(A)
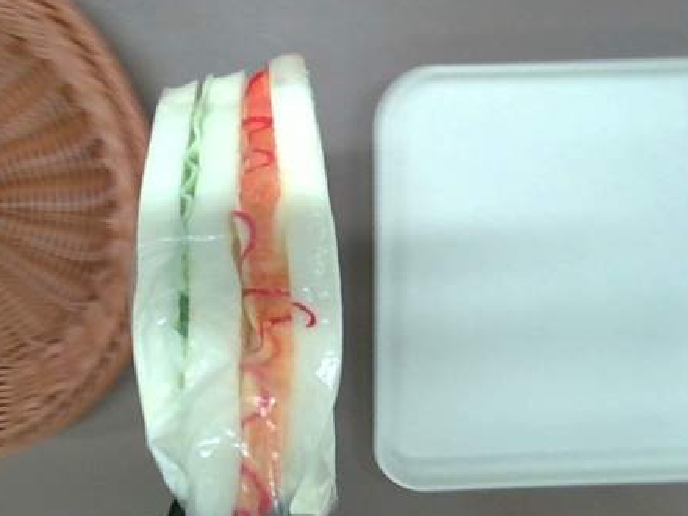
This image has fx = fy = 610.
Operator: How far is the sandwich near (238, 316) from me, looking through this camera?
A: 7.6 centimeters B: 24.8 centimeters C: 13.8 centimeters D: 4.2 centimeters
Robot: C
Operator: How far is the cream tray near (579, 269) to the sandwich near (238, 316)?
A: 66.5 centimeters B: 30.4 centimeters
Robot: B
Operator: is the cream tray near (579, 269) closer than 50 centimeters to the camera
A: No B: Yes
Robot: B
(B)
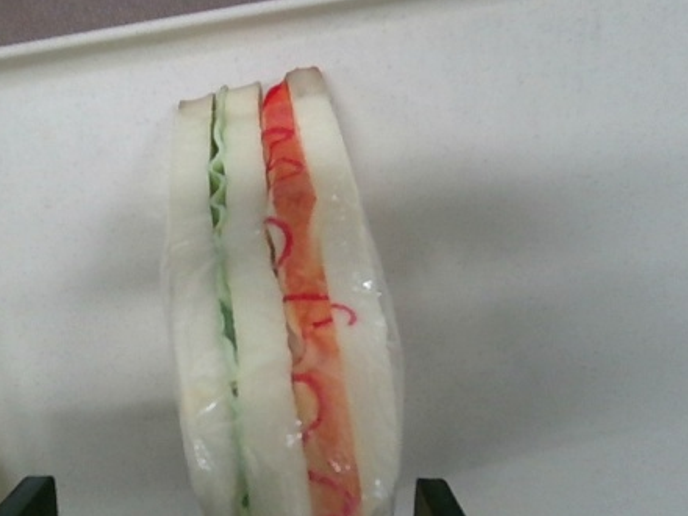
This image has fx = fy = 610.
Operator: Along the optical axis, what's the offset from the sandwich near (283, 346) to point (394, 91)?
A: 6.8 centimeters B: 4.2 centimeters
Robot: A
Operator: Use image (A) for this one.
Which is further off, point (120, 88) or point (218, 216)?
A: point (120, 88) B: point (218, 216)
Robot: A
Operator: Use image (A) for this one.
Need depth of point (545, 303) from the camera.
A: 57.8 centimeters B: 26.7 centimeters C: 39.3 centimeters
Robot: C
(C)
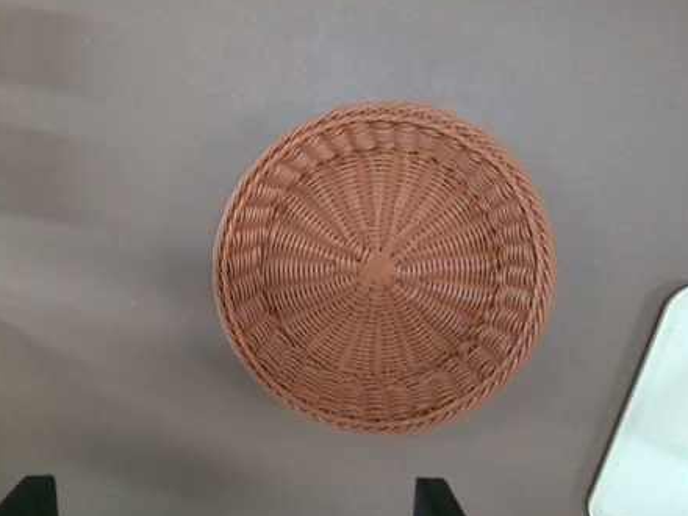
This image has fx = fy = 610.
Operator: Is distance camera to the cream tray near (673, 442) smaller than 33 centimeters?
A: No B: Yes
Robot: A
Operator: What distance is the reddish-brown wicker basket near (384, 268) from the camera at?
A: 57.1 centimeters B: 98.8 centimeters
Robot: A
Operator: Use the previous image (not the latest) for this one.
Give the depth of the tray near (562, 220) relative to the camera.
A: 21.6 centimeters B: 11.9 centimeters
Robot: A
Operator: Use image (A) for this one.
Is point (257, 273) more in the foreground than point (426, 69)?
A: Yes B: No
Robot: A
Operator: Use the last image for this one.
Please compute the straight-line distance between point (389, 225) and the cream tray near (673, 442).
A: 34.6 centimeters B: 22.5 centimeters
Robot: A
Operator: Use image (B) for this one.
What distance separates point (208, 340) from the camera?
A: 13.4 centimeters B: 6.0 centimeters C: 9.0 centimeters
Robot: A
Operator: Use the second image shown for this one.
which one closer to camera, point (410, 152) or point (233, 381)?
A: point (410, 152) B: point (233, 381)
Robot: B
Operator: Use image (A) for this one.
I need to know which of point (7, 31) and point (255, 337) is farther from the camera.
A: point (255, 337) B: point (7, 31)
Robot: B
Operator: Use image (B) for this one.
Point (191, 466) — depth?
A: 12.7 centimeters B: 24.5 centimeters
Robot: A
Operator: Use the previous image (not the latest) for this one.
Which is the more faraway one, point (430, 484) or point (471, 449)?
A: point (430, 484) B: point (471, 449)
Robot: B
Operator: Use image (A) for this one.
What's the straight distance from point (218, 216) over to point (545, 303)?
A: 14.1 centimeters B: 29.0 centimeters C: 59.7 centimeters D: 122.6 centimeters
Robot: B
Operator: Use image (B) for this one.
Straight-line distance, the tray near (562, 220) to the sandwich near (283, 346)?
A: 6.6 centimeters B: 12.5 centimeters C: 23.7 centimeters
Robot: B
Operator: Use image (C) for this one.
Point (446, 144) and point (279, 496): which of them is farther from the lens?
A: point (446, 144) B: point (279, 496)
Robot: B
